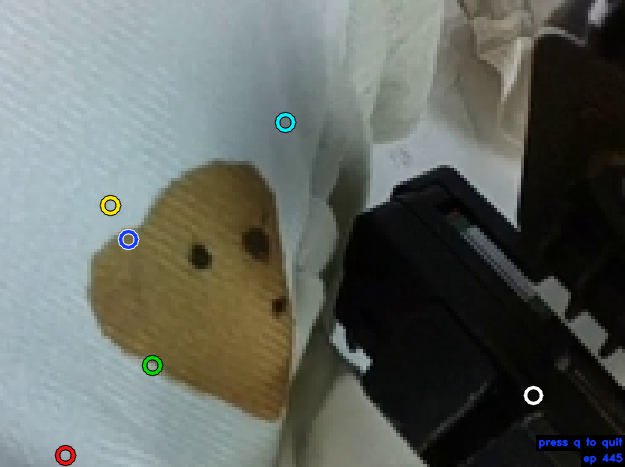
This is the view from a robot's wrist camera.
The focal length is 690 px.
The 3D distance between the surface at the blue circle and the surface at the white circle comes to 2.7 inches.
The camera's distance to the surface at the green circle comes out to 3.2 inches.
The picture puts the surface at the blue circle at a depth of 3.2 inches.
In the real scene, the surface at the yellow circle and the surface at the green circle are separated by 0.8 inches, point to point.
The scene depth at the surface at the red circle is 3.0 inches.
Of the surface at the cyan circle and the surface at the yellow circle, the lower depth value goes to the surface at the yellow circle.
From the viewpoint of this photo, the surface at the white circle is 4.2 inches away.
